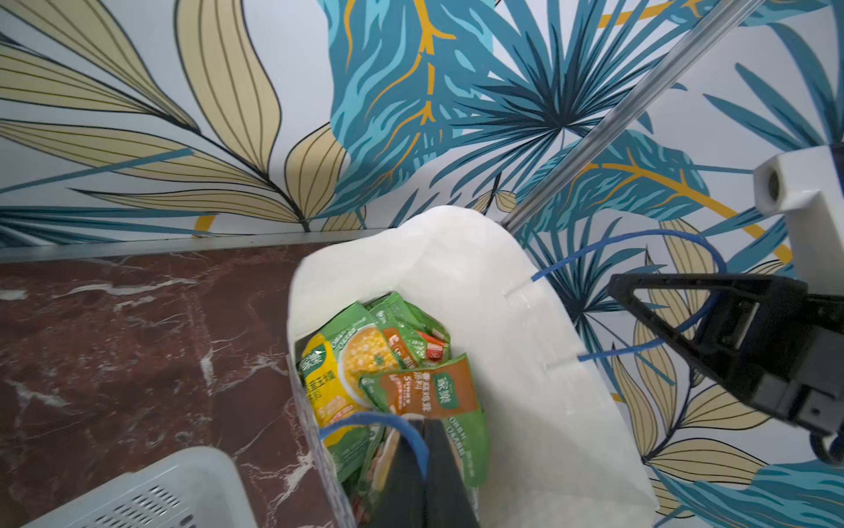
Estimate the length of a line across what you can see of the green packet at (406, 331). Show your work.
True size: about 7.4 cm
Edges: (388, 343), (432, 317)
Size in pixels = sqrt((432 - 388)^2 + (343 - 317)^2) = 51 px
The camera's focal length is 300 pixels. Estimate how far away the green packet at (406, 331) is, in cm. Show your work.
Distance from the camera = focal length * true size / size in pixels = 300 * 7.4 / 51 = 43.5 cm
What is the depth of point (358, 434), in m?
0.319
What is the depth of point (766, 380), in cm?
15.2
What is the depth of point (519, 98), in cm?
46.7
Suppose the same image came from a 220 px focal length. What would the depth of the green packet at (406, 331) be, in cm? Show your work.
Distance from the camera = focal length * true size / size in pixels = 220 * 7.4 / 51 = 31.9 cm
